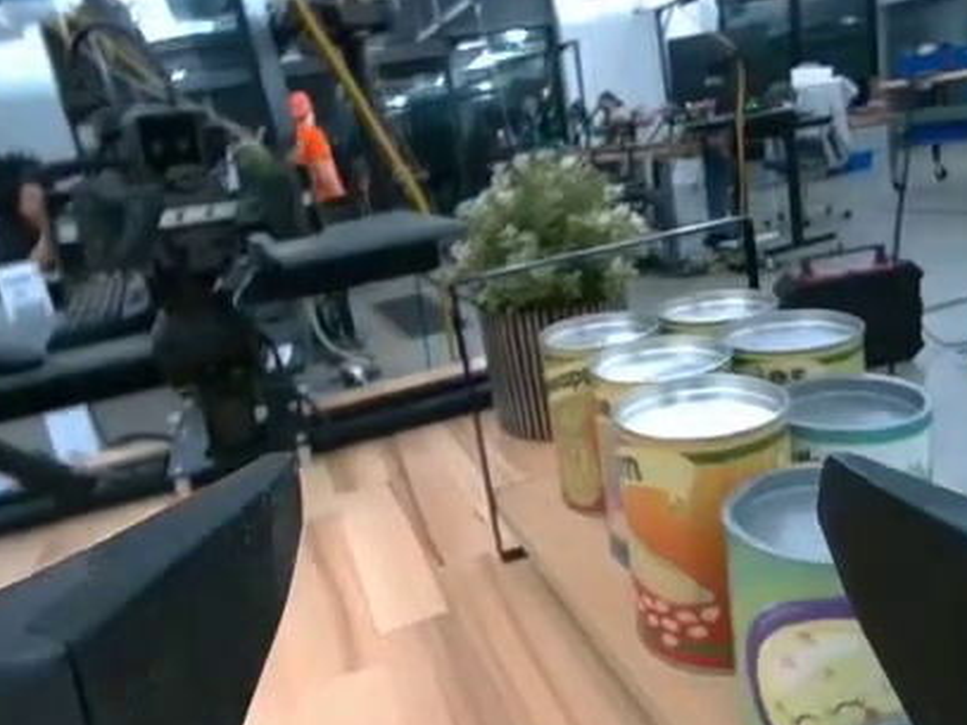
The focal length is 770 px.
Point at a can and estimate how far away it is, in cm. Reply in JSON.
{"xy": [704, 424], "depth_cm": 28.2}
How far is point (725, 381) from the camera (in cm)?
31.3
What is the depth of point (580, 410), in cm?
42.3
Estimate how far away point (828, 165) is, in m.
4.50
